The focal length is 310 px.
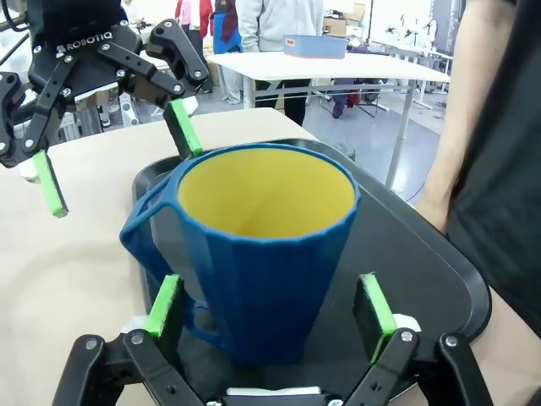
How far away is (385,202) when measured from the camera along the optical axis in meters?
0.323

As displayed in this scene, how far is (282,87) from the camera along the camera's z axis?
1.308 meters

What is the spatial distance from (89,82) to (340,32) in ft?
13.331

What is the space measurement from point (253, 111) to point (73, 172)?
34.2 centimetres

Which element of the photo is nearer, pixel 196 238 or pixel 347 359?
pixel 196 238

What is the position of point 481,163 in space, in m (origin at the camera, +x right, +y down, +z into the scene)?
(0.244, -0.054, 0.294)

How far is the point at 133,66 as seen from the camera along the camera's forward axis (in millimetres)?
163

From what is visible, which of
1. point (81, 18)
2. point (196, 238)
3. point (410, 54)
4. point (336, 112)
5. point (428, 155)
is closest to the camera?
point (196, 238)

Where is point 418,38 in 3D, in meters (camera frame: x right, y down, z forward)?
(2.343, -2.736, 3.949)

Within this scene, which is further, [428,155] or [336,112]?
[336,112]

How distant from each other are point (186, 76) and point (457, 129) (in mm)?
325

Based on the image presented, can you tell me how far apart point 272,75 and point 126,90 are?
818 millimetres

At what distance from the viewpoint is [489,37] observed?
253 mm

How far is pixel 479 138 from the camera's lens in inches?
11.82

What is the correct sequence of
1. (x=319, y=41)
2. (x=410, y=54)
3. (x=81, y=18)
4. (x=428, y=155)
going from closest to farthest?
(x=81, y=18)
(x=319, y=41)
(x=428, y=155)
(x=410, y=54)

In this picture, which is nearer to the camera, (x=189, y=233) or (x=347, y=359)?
(x=189, y=233)

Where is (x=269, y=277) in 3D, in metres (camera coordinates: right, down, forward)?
(-0.001, 0.024, 0.109)

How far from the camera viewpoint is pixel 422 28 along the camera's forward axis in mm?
3859

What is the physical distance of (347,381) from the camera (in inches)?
6.59

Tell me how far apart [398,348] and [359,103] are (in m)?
3.701

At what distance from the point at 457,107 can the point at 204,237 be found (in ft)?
1.186

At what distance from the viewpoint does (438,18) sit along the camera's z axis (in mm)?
3708

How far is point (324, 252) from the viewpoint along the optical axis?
111 mm
